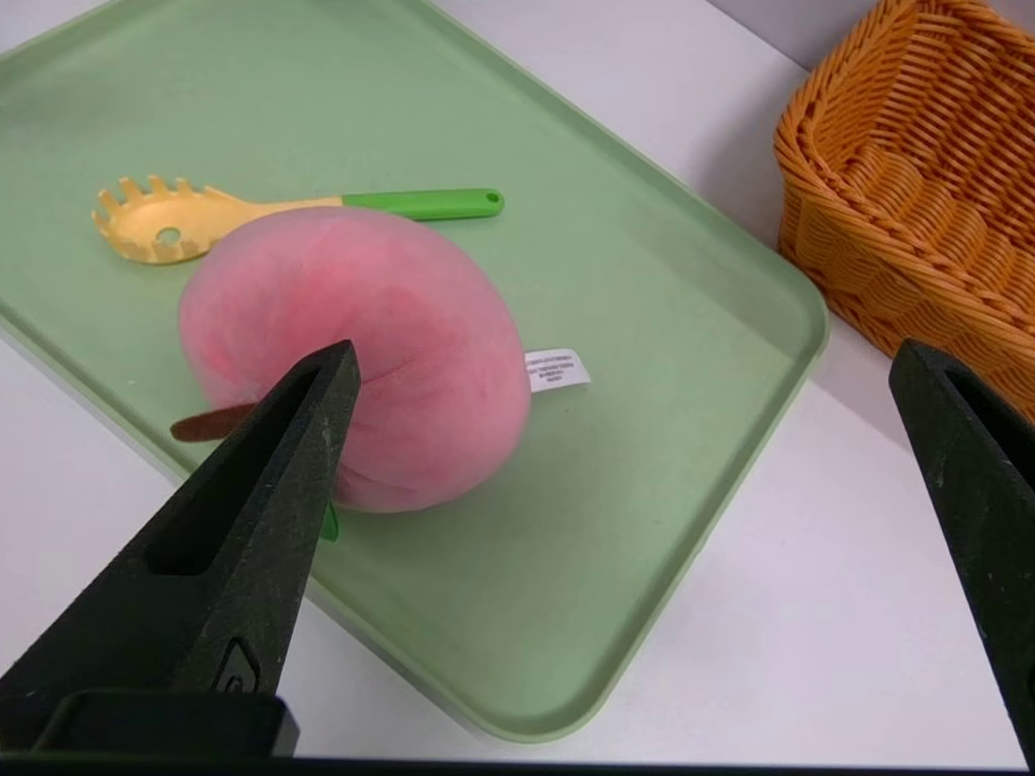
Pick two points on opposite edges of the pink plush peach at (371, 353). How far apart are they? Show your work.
Physical size ≈ 11.9 cm
Edge pixels: (223, 240), (507, 457)
Size in the image = sqrt((507 - 223)^2 + (457 - 240)^2) = 357 px
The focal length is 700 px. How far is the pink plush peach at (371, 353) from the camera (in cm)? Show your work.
Depth = focal length * physical size / size in the image = 700 * 11.9 / 357 = 23.3 cm
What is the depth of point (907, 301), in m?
0.321
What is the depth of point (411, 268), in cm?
22.9
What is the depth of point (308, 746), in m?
0.242
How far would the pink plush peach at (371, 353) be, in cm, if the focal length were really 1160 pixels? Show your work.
Depth = focal length * physical size / size in the image = 1160 * 11.9 / 357 = 38.7 cm
